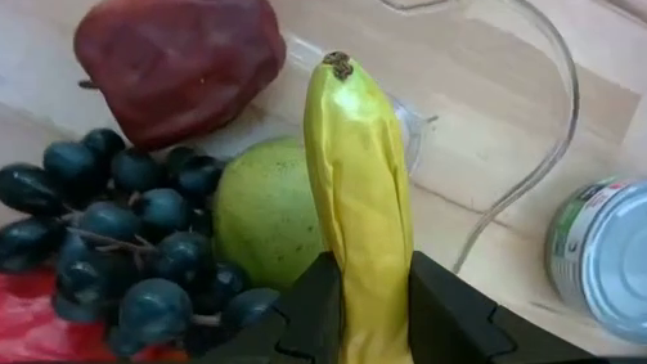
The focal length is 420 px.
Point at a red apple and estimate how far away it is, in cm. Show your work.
Pixel: (183, 53)
Endpoints: (103, 93), (272, 8)
Span in pixels = sqrt((272 - 103)^2 + (93 - 8)^2) = 189 px
Real span ≈ 7.0 cm
Distance = focal length * real span / span in pixels = 420 * 7.0 / 189 = 15.6 cm
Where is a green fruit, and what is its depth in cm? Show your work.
Pixel: (268, 220)
Endpoints: (249, 148), (278, 286)
Span in pixels = sqrt((278 - 249)^2 + (286 - 148)^2) = 141 px
Real span ≈ 5.2 cm
Distance = focal length * real span / span in pixels = 420 * 5.2 / 141 = 15.5 cm
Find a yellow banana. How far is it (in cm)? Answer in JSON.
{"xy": [363, 169], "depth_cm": 8.8}
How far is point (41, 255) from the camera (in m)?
0.130
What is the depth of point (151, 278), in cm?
12.2
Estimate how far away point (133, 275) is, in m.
0.123
